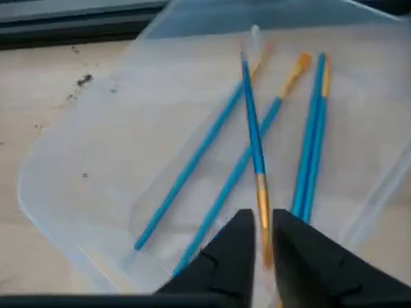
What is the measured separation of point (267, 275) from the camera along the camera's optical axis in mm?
191

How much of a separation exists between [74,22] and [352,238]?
275 mm

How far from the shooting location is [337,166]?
206 millimetres

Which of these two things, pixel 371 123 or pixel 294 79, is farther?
pixel 294 79

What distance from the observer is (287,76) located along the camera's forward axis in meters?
0.243

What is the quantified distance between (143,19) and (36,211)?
167mm

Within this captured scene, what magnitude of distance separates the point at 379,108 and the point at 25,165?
25.6 cm

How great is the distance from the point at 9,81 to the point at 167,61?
14.8 centimetres

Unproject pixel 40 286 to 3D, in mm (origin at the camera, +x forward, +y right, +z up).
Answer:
(230, -106, -86)

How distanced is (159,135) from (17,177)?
114mm

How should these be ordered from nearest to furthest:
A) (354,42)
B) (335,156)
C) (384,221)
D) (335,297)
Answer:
(335,297)
(384,221)
(335,156)
(354,42)

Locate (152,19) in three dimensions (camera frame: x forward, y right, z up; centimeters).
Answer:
(28.7, -4.2, 10.8)

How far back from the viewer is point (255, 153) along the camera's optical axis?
223 mm

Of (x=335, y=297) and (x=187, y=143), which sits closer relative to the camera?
(x=335, y=297)

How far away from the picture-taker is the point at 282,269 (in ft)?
0.294

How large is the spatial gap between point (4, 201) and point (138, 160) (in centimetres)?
10.7

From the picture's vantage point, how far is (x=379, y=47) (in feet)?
0.758

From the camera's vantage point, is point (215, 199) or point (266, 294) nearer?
point (266, 294)

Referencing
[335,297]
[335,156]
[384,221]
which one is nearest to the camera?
[335,297]

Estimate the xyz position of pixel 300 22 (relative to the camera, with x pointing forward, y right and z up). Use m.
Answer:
(0.257, 0.071, 0.097)

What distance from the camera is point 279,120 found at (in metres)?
0.230

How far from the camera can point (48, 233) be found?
240 mm

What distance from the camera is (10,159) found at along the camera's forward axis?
0.282 metres
